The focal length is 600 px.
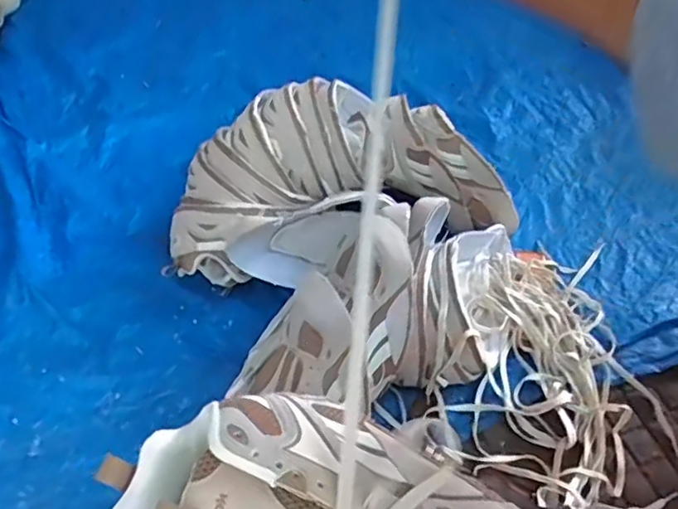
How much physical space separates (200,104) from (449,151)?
492 millimetres

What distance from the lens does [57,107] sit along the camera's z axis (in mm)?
1061

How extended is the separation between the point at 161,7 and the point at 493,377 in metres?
0.995

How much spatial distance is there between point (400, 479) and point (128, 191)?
0.745 m

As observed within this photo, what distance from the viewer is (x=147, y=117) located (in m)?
1.016

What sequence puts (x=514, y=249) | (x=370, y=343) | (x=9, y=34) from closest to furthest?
(x=370, y=343), (x=514, y=249), (x=9, y=34)

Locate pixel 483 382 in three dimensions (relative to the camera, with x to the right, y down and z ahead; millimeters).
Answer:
(186, 165, 767)

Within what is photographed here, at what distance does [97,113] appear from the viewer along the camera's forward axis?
105.4cm

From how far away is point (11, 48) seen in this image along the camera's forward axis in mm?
1110

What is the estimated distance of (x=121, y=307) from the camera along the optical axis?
0.833 meters

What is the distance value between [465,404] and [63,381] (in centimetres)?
51.5

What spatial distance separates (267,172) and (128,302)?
274 millimetres

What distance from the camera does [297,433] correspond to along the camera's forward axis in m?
0.339

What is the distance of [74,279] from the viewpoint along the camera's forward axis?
2.806 feet

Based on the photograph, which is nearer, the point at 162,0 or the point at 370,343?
the point at 370,343

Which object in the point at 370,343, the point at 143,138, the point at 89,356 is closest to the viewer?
the point at 370,343

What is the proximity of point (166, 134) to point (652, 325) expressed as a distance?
80.3 cm

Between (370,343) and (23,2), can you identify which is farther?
(23,2)

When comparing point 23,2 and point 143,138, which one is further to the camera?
point 23,2

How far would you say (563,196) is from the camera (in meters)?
0.965

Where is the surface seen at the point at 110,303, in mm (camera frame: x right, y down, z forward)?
(-320, 69, 837)

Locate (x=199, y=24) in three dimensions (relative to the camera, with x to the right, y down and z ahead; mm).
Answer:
(-277, -457, 1185)

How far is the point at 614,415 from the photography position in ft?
2.514
